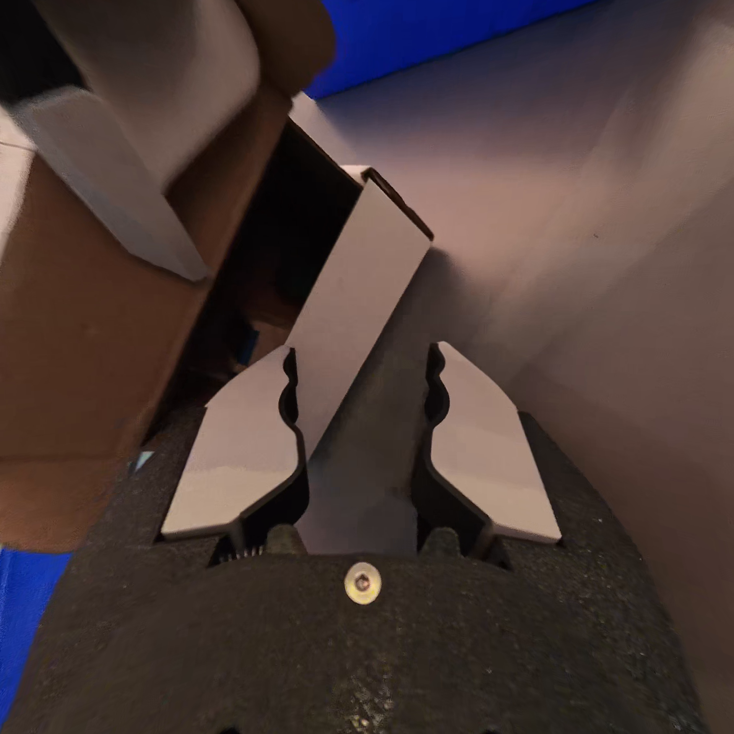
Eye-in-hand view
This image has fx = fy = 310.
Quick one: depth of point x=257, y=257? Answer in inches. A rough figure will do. Relative to the camera, point x=257, y=257 sits at a depth of 7 inches.
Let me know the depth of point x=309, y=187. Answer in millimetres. Seen from the camera, point x=309, y=187 lies at a depth of 140 millimetres.
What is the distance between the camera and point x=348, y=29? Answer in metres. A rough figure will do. Measured from the camera, point x=348, y=29 is 0.21 metres away.
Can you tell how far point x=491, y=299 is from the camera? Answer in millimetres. The camera is separated from point x=491, y=299 by 143 millimetres.
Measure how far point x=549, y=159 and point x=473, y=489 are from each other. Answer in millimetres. Straight-line distance, point x=549, y=159 to point x=473, y=489: 154 millimetres.
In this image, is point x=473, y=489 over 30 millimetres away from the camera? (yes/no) yes
